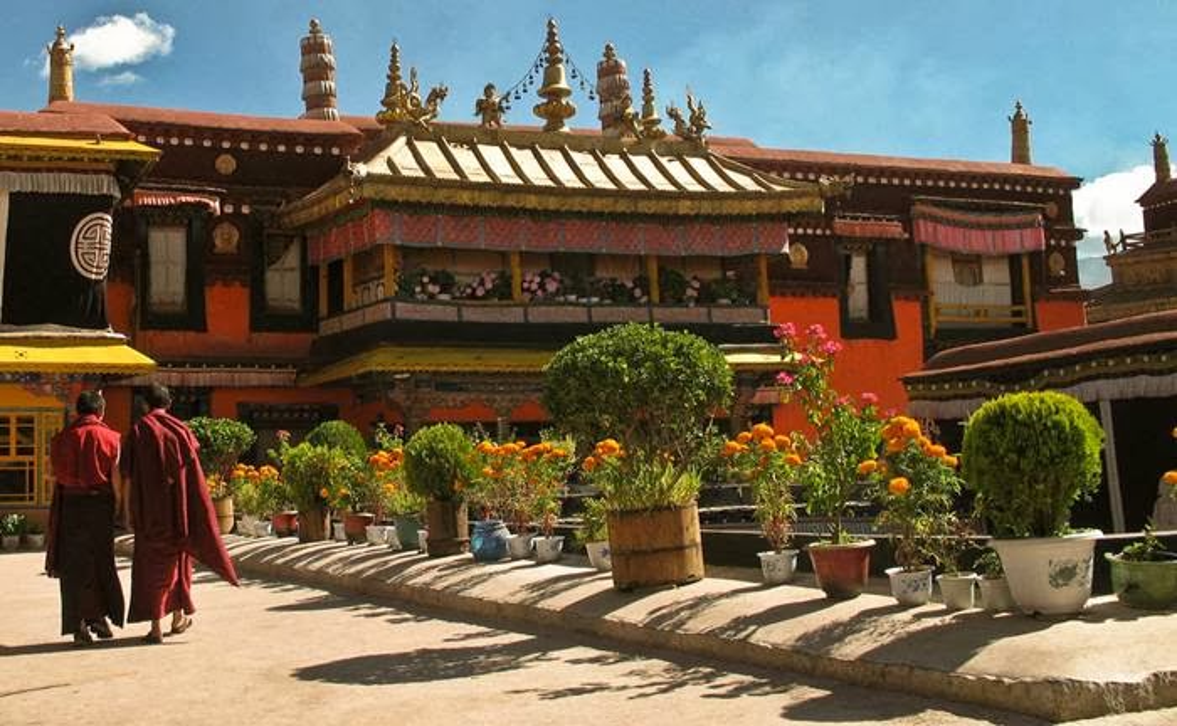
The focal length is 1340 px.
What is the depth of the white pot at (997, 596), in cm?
669.9
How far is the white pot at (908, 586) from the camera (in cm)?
727.7
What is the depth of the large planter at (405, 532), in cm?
1284.4
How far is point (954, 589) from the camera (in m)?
6.961
